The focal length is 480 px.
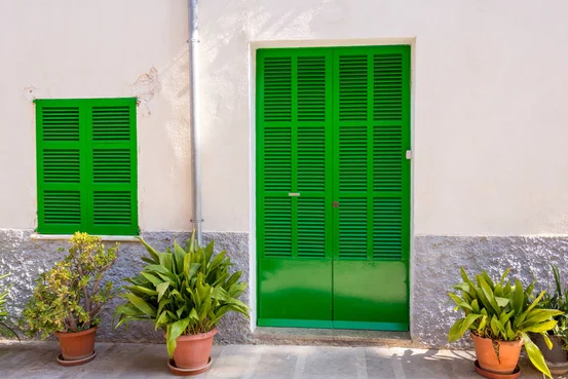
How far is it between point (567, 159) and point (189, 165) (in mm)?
3373

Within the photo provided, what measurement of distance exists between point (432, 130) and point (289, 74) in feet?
4.74

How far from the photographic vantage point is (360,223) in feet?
14.9

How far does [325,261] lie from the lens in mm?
4581

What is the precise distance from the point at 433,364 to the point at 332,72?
9.03ft

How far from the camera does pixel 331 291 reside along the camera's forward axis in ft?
15.1

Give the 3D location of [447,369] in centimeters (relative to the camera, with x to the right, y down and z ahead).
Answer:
(135, 148, 393)

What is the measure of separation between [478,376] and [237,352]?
204 centimetres

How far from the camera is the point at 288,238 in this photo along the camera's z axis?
4.64 m

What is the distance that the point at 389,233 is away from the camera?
451 centimetres

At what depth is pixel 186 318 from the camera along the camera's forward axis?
3747 mm

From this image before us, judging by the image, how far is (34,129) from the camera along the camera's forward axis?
4.70 metres

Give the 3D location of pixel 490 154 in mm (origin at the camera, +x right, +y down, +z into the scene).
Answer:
(1818, -308, 4180)

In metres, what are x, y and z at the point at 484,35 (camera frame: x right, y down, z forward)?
(1.75, -1.35, 4.15)

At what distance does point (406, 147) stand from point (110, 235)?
9.69 ft

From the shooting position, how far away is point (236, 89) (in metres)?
4.43

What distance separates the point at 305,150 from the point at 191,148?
107 cm

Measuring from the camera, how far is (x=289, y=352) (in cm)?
433
